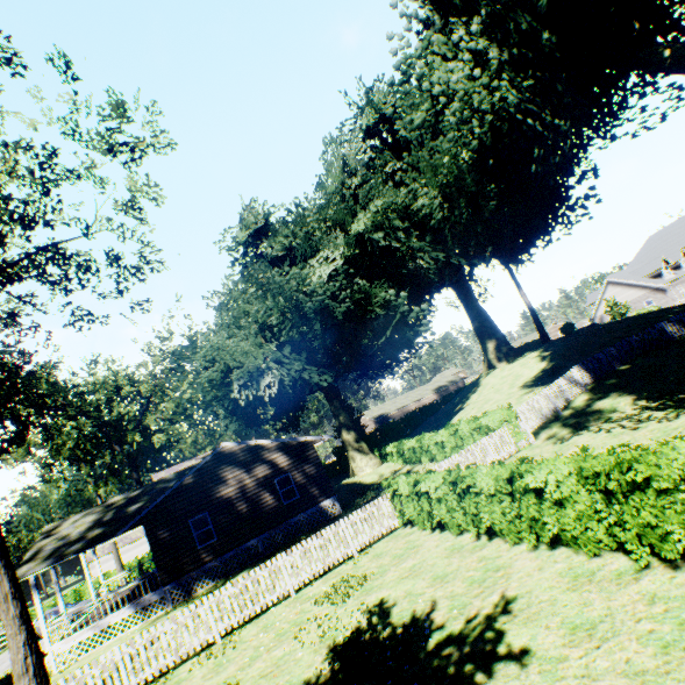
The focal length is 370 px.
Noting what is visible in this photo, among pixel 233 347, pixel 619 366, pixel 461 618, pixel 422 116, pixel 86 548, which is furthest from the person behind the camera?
pixel 233 347

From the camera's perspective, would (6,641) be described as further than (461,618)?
Yes

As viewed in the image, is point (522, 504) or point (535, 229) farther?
point (535, 229)

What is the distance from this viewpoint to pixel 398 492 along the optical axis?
1332cm

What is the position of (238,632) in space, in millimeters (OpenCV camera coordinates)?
(-3200, 8943, 11193)

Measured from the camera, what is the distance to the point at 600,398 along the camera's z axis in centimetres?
1833

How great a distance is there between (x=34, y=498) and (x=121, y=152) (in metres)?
88.4

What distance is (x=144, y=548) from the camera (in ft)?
165

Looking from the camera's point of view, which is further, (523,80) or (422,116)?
(422,116)

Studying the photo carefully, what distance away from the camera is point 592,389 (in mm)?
19719

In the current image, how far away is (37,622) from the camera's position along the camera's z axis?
90.9 ft

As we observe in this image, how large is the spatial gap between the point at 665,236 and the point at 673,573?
69.8 metres

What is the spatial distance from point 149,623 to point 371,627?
15246 mm

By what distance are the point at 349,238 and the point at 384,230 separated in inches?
139

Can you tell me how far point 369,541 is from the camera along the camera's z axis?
14398 mm

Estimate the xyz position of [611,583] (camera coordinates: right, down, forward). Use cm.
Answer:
(450, 405, 611)

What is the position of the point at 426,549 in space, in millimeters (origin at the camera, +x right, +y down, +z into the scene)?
(2519, 6273, 11047)

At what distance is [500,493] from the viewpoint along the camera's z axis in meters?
8.85

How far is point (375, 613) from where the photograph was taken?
341 inches

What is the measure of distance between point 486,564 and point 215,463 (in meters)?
17.0

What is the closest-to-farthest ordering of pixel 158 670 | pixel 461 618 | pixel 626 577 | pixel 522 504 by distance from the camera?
pixel 626 577
pixel 461 618
pixel 522 504
pixel 158 670

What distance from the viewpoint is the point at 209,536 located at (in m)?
28.5

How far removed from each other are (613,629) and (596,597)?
2.71ft
